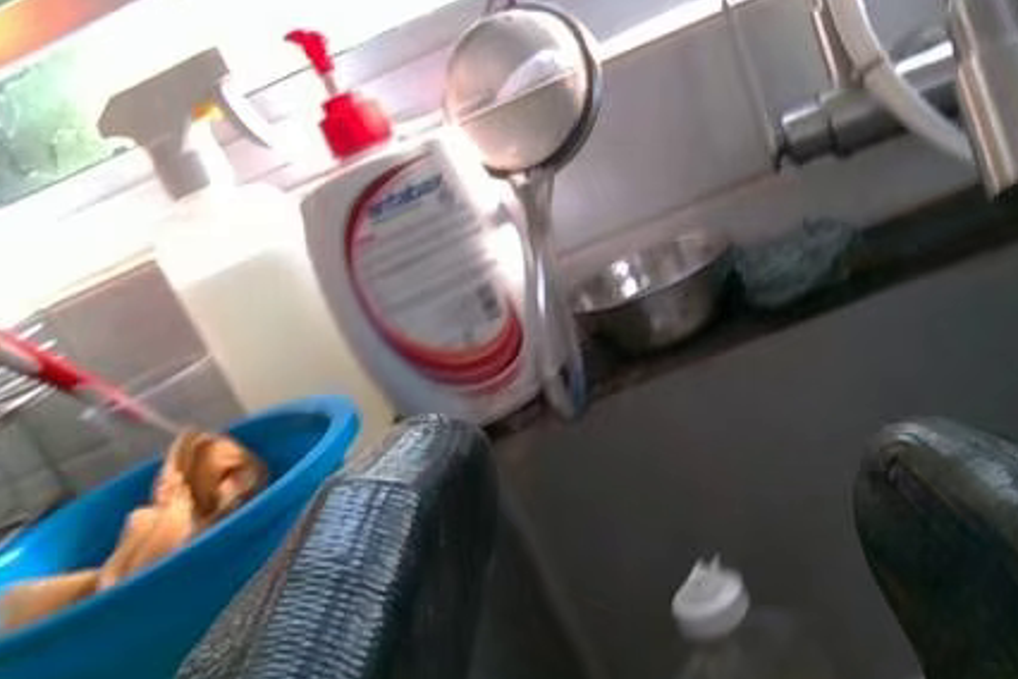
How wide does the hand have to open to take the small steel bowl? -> 7.4 centimetres
